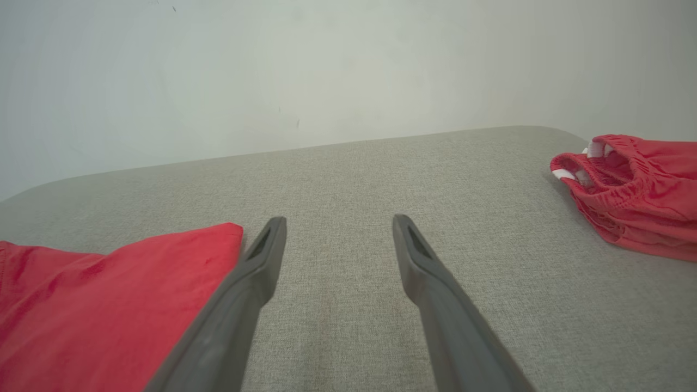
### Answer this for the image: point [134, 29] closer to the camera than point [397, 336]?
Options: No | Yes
No

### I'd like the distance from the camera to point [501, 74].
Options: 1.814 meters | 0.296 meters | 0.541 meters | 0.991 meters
0.541 meters

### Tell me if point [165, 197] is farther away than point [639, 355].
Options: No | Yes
Yes

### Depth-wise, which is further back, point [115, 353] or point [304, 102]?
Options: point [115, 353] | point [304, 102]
point [304, 102]

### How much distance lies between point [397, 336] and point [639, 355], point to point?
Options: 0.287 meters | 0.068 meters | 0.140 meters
0.140 meters

